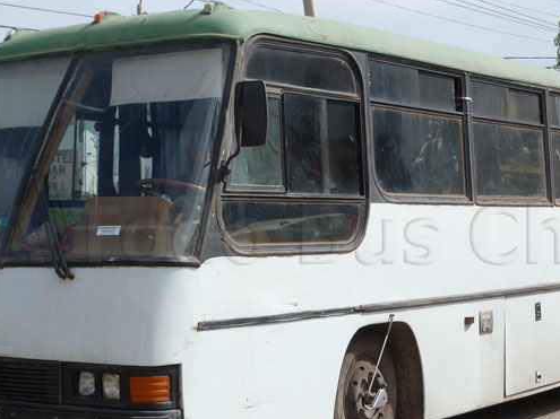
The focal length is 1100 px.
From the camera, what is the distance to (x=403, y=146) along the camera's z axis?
7.71m

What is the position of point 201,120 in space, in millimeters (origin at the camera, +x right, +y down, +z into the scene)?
(-436, -500, 6190)

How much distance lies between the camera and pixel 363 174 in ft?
23.8

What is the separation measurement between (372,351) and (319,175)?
4.32 feet

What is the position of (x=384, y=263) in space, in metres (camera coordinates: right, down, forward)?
(0.70, 0.36, 7.33)

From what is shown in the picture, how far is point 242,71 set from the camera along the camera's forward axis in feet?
20.8

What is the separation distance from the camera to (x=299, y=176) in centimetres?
674

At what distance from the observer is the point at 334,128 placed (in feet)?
23.2

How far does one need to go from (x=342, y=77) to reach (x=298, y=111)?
1.85 feet

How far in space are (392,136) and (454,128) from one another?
0.89 meters

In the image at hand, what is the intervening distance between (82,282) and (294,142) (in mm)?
1584

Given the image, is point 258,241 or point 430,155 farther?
point 430,155

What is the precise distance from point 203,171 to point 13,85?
1.56 metres

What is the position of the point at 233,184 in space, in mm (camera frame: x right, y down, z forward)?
(-262, -141, 6244)

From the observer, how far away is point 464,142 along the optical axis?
8.41 metres

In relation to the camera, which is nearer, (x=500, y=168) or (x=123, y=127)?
(x=123, y=127)

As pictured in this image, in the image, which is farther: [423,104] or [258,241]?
[423,104]

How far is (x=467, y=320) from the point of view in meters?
8.22

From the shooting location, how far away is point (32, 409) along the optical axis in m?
6.02

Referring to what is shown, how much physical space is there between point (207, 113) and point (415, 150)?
2.14 metres

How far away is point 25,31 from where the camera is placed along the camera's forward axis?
7.26 meters
